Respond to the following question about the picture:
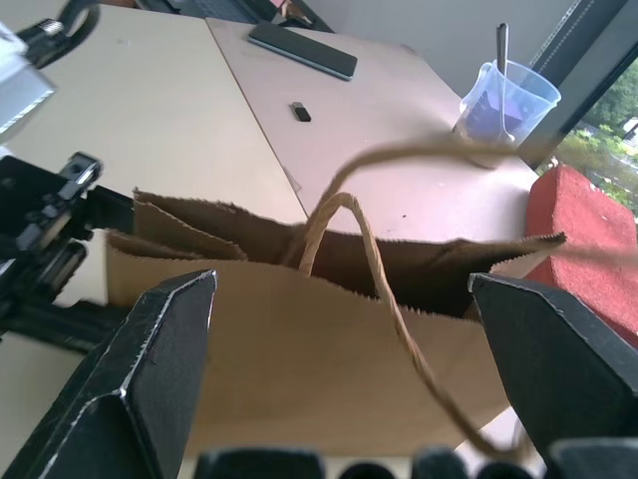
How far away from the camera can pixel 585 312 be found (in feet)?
0.24

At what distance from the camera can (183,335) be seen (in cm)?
7.7

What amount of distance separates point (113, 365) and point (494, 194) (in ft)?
1.74

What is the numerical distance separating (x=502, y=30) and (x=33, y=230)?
0.59m

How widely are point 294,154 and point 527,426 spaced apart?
1.205 feet

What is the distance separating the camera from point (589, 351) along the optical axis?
0.06m

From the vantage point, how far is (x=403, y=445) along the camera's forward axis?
0.20m

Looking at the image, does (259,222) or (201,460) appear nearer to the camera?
(201,460)

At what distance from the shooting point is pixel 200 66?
48.5cm

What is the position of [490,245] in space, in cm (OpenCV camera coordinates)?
(6.6, 0.3, 14.5)

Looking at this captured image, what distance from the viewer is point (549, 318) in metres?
0.07

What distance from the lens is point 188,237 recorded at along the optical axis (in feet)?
0.48

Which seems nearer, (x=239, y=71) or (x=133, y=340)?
(x=133, y=340)

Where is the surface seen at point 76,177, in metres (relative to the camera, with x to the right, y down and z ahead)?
(-0.104, -0.027, 0.170)

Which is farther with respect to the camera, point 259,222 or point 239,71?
point 239,71

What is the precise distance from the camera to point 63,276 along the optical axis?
0.559 ft

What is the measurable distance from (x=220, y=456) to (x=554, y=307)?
6.4 cm
